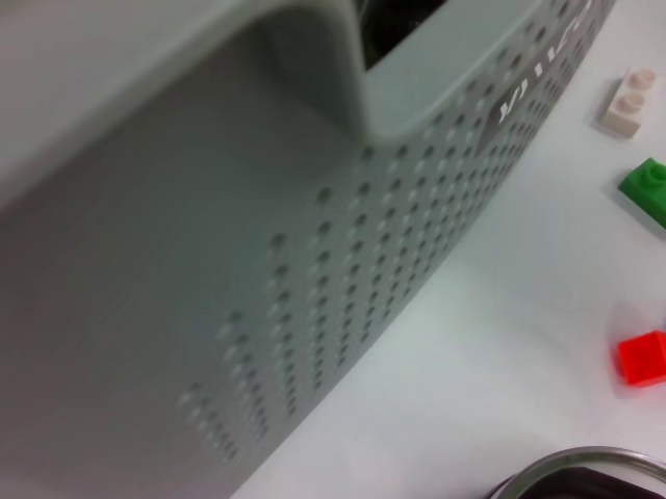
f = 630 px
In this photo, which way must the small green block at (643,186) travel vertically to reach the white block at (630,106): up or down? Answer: Up
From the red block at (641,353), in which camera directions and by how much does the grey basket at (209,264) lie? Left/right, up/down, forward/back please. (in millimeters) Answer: Left: 124 mm, up: 33 mm and back: 141 mm
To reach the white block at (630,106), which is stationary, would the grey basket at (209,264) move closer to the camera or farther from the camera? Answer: Farther
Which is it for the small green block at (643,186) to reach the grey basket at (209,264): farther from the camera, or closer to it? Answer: Closer
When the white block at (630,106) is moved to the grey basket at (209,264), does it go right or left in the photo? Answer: Left
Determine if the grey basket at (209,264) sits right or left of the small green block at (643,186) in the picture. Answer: Left
